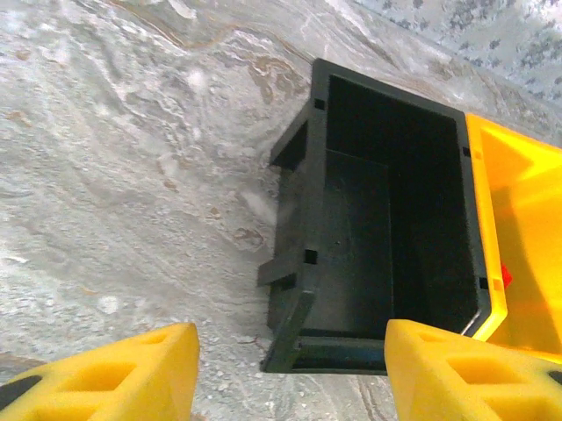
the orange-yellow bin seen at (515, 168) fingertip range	28.9 centimeters
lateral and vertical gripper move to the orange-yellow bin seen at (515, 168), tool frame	right: 19.4 centimeters, down: 2.2 centimeters
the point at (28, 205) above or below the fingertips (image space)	above
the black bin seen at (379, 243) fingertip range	19.7 centimeters
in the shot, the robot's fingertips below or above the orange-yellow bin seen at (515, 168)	below
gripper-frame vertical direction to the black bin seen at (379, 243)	down
